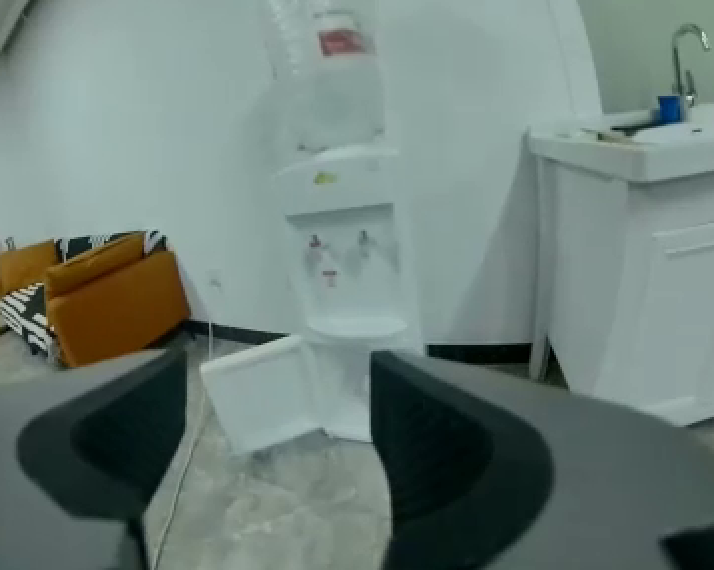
- Work out how far the dispenser at <338, 236> is from the camera's viewpoint. Answer in cm. Roughly is fine.
= 69
- Where along the depth axis is the point at <276, 333>, counting from the camera (cm)? Roughly is fine.
= 140
- Please verify whether the lens is less than 130 cm from the point at <457, 114>. Reply YES or NO.
= YES.
- Let me know the depth of the point at <80, 210>. Answer in cm. Roughly is fine.
= 150
- Depth reading at the point at <308, 160> (cm)? Roughly is fine.
= 62
- Distance between the dispenser at <338, 236> and the point at <158, 154> please
Answer in cm. Roughly is fine.
= 112
- the depth at the point at <72, 114> (cm)? Roughly is fine.
= 116
- What's the distance from my viewpoint to the point at <194, 413> (cm)? Roughly is fine.
= 109
